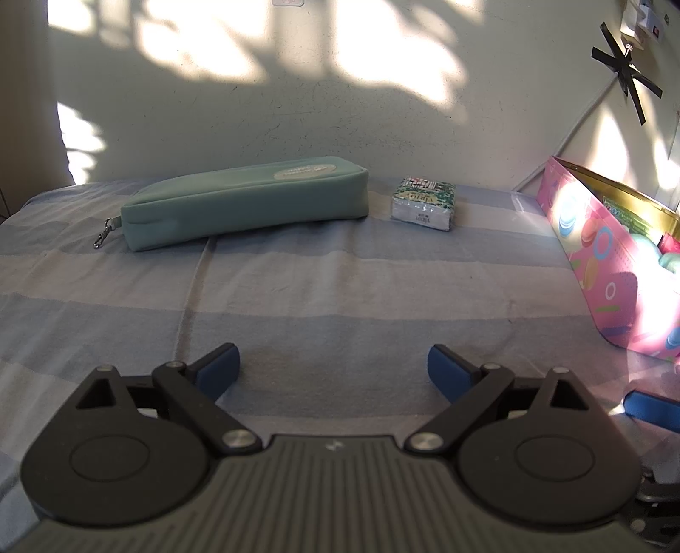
What distance is the surface at 289,430 from the camera at?
(a) 4 centimeters (b) 8 centimeters (c) 12 centimeters (d) 6 centimeters
Answer: c
Distance of the surface at 463,344 from the lens?
(a) 34 centimeters (b) 68 centimeters (c) 17 centimeters (d) 8 centimeters
Answer: c
Roughly how much farther back than the surface at 534,266 is the surface at 394,62?
(a) 6 centimeters (b) 3 centimeters
Answer: a
Length of the straight line joining the surface at 289,430 and the surface at 448,280?
(a) 31 centimeters (b) 15 centimeters
Answer: b
Checking: how far is the surface at 273,334 from my camera right now?
(a) 32 centimeters (b) 17 centimeters
Answer: b
Is the distance from the camera to the surface at 448,280 greater than the distance to the surface at 387,215?
(a) Yes (b) No
Answer: b
